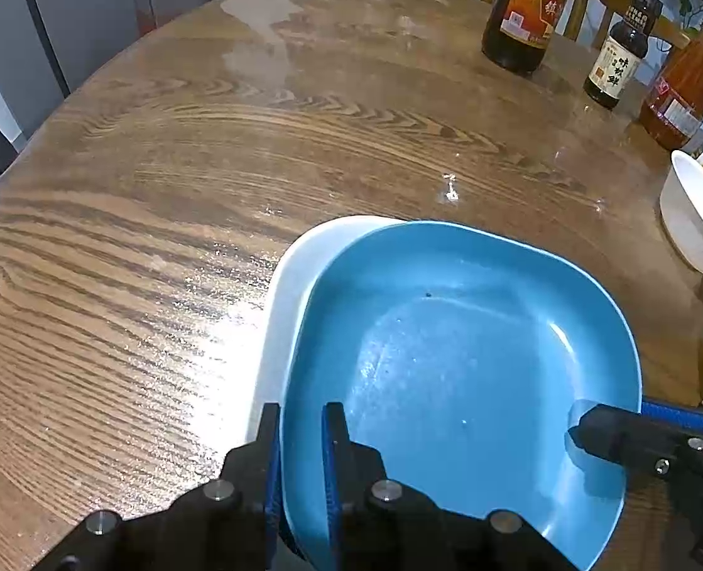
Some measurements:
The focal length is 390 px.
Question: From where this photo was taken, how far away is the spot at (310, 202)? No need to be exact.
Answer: Its depth is about 20 cm.

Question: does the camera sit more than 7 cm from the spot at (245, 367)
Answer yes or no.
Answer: Yes.

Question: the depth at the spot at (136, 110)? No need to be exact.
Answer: The spot at (136, 110) sits about 22 cm away.

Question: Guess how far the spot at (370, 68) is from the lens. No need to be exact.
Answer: 27 cm, roughly.

